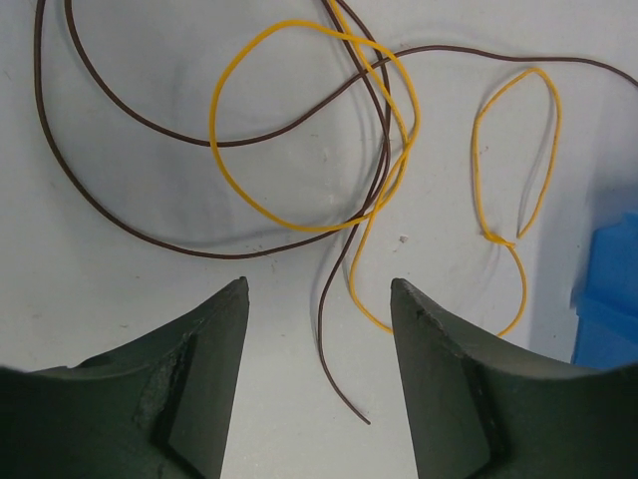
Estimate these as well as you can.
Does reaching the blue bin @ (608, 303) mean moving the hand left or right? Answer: right
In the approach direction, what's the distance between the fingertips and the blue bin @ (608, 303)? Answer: approximately 37 millimeters
